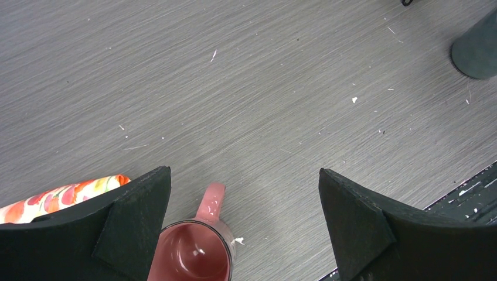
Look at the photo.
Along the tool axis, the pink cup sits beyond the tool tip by 2 cm.
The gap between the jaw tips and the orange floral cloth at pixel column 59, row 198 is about 30 cm.
